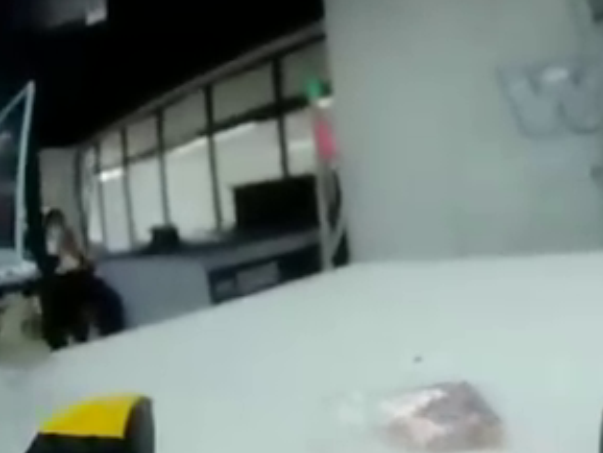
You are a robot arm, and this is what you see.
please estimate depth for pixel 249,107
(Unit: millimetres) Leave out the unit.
4037
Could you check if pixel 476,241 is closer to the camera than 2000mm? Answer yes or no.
No.
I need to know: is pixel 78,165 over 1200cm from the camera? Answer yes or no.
No.
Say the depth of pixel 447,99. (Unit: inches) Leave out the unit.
96.8
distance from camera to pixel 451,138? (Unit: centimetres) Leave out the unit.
248.9
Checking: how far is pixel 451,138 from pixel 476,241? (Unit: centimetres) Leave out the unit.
63.8
